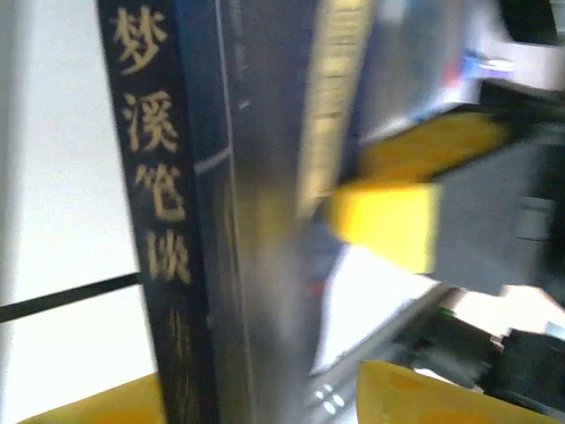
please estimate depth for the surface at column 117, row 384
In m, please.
I'd say 0.126 m.
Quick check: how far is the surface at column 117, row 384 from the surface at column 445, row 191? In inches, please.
The distance is about 4.4 in.
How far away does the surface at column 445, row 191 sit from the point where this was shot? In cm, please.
13.9 cm, roughly.
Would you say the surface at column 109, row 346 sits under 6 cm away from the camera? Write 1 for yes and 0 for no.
0
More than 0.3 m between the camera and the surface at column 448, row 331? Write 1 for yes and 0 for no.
1
